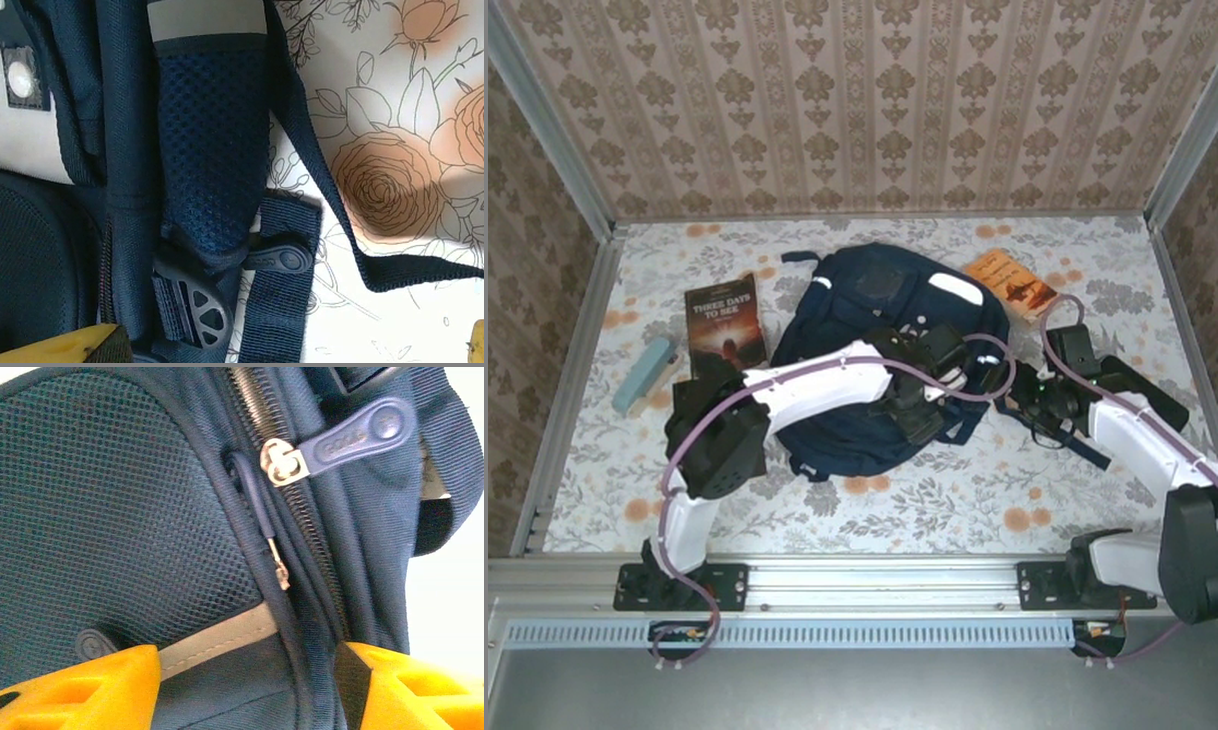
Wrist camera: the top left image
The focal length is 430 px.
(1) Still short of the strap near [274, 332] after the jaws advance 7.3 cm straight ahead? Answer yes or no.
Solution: no
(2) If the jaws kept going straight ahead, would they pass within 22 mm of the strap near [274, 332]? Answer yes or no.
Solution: no
